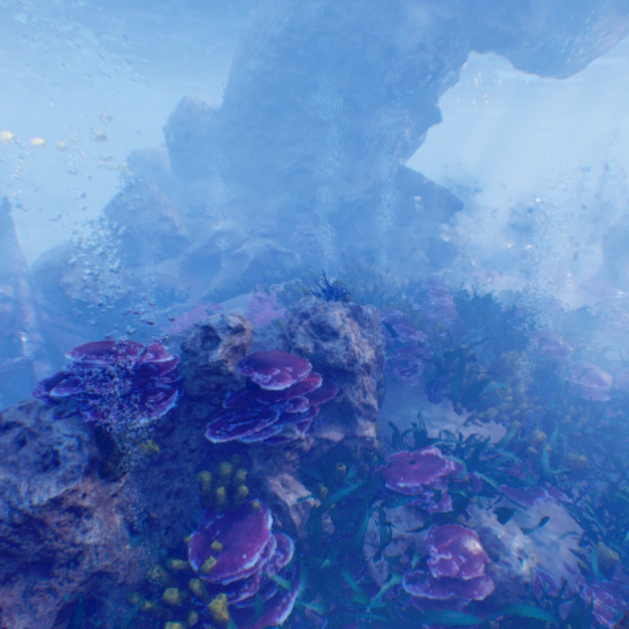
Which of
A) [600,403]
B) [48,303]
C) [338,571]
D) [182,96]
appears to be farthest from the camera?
[182,96]

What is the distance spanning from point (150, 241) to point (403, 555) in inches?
608

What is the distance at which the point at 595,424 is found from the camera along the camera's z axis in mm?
7946

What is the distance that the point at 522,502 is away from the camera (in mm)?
6562

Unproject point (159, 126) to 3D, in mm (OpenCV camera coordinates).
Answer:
(-27567, -34013, 80354)

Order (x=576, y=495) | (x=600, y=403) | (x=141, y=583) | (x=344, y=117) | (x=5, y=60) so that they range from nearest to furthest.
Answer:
(x=141, y=583)
(x=576, y=495)
(x=600, y=403)
(x=344, y=117)
(x=5, y=60)

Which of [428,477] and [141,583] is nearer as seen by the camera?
[141,583]

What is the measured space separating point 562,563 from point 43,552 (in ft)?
21.3

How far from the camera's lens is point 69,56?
1248 inches

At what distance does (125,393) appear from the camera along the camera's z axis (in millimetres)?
4895

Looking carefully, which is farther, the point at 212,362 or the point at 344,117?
the point at 344,117

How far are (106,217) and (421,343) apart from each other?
14407 millimetres

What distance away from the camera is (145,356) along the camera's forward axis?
186 inches

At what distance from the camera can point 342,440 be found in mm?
6414

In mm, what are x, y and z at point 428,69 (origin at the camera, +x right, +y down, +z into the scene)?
(4193, -8889, 15153)

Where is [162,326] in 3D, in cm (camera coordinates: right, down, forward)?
(-522, 43, 1539)

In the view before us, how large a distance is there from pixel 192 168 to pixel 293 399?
1879cm

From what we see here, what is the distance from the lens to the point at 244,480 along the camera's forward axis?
532cm

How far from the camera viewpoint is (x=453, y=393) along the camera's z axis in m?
7.61

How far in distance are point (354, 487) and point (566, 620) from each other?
298 cm

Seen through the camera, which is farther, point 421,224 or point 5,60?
point 5,60

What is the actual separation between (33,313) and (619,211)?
4191 cm

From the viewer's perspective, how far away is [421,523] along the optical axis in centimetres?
565
